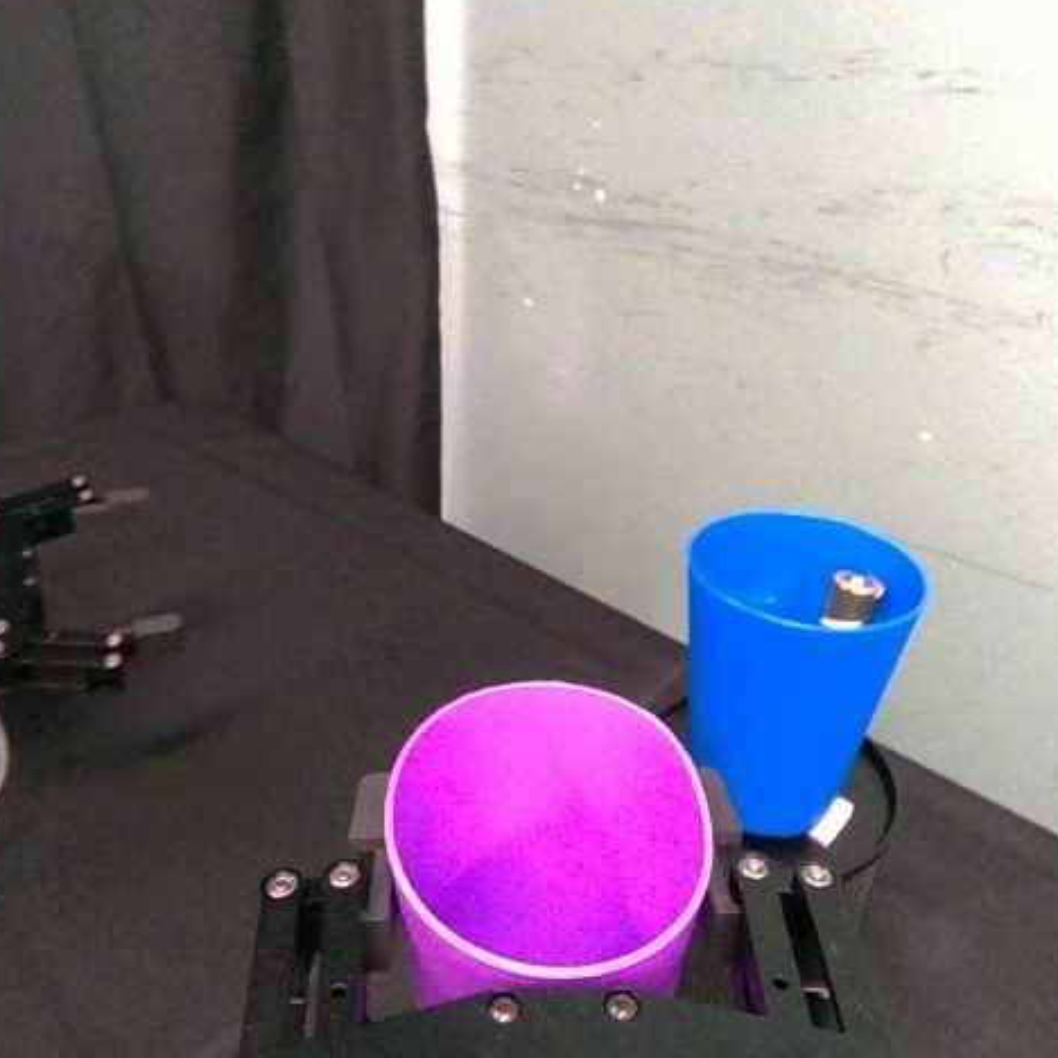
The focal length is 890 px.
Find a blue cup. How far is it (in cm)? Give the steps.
Pixel: (787, 686)
Edge pixels: (690, 628), (876, 711)
Span in the image = √((876 - 690)² + (711 - 628)²) = 204 px
Physical span ≈ 5.3 cm
Depth = focal length · physical span / span in the image = 890 · 5.3 / 204 = 23.1 cm
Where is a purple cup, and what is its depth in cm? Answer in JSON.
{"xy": [548, 819], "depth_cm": 17.2}
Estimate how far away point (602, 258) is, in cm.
83.2
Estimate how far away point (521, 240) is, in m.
0.897
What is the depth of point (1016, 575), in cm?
65.8
